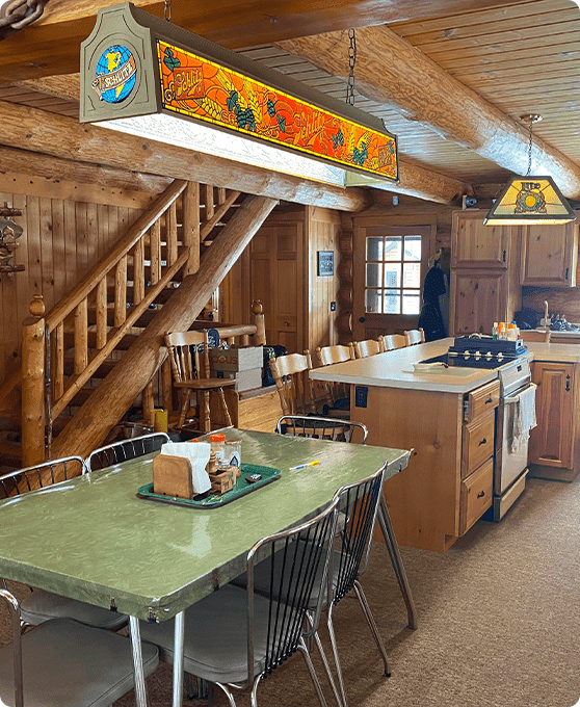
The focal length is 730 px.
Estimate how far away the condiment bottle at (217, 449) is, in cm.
276.0
